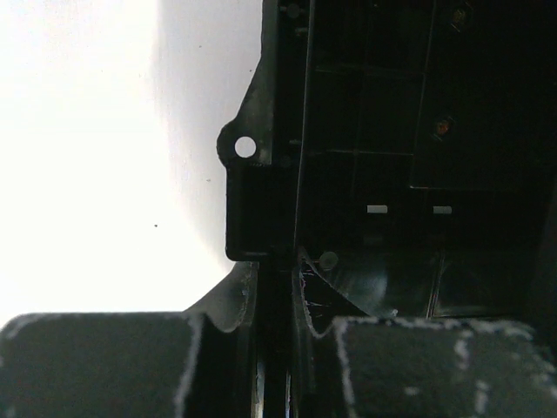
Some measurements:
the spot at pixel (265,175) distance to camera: 13.2 centimeters
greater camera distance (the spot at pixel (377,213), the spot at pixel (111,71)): the spot at pixel (111,71)
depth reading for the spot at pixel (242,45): 21.7 centimeters
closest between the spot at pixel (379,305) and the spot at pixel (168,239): the spot at pixel (379,305)
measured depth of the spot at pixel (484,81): 17.0 centimeters
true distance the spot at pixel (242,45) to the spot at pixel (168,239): 14.4 centimeters
